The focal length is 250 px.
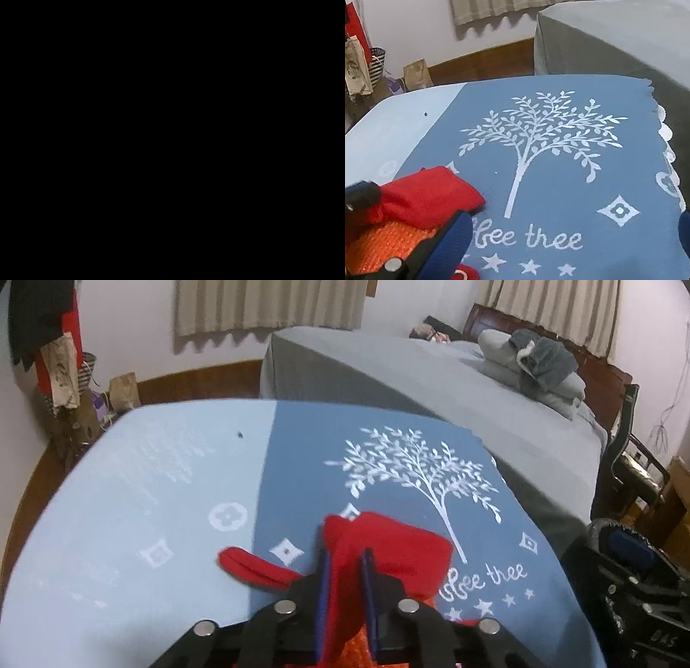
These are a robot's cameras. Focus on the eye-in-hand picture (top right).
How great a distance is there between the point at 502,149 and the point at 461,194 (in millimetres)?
87

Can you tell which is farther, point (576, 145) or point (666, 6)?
point (666, 6)

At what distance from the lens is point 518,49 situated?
208.4 centimetres

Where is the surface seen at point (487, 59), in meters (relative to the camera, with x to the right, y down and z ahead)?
(-0.285, -0.684, 2.094)

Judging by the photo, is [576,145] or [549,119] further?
[549,119]

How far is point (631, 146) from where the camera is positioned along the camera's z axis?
24.4cm

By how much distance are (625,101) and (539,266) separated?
0.247 metres

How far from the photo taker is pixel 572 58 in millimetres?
1147

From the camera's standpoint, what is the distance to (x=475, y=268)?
17.9cm

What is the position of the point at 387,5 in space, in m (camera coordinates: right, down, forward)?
(-1.153, -1.079, 1.673)

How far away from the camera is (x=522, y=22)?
6.542 feet

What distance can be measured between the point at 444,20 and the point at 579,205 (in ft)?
6.825

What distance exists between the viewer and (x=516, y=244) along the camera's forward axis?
18.9 cm

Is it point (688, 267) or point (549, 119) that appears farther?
point (549, 119)

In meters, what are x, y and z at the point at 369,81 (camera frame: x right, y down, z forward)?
(-0.915, -0.341, 1.303)

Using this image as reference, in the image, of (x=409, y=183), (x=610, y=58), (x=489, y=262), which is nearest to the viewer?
(x=489, y=262)

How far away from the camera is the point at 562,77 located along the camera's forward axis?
410mm

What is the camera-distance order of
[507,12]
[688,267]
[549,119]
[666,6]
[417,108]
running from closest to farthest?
[688,267] < [549,119] < [417,108] < [666,6] < [507,12]

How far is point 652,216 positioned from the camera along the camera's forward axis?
6.85 inches

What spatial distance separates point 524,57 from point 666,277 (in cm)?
215.7

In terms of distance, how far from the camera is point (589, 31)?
92.5 cm

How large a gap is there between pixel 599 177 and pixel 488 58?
203.2cm

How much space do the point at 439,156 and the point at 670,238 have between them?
0.269 metres
